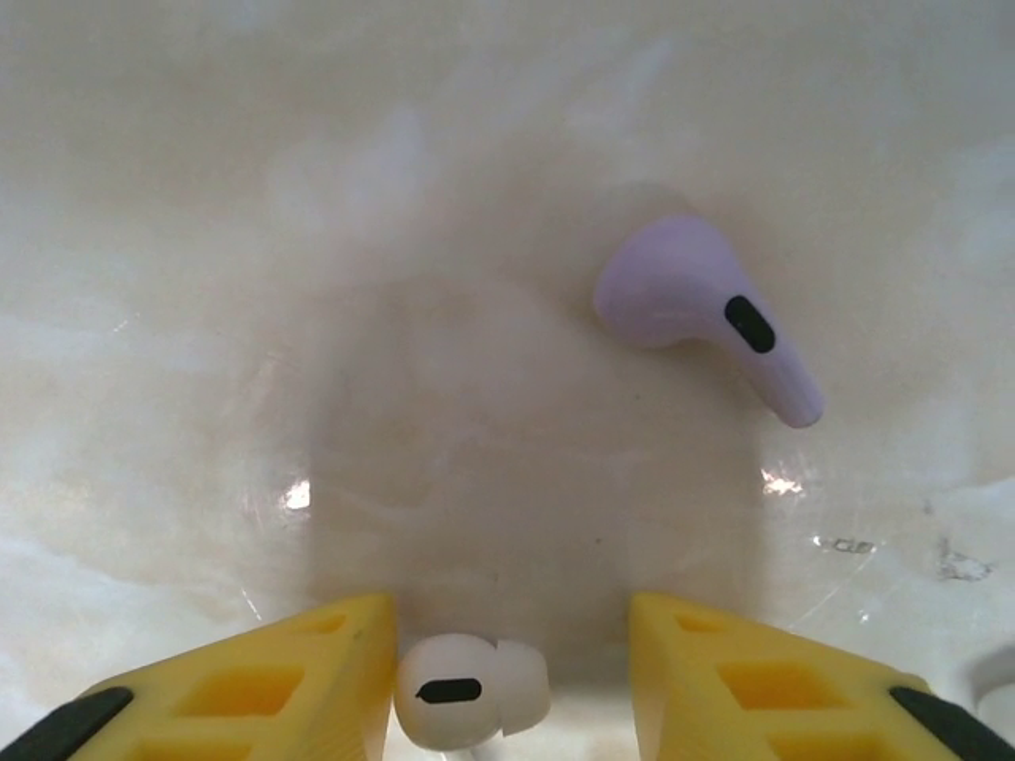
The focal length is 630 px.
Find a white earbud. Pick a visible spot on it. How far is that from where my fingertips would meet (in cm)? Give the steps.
Where the fingertips would meet: at (512, 622), depth ≈ 9.3 cm
White earbud: at (463, 690), depth ≈ 8.4 cm
Ahead = object depth - fingertip depth = 8.4 - 9.3 = -0.9 cm
Right of the fingertips ≈ -0.7 cm
Down from the fingertips ≈ 0.6 cm
Straight-line distance = √(ahead² + right² + down²) = √((-0.9)² + (-0.7)² + 0.6²) = 1.3 cm
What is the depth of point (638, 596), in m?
0.088
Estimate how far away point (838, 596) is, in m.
0.089
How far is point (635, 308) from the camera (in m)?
0.071
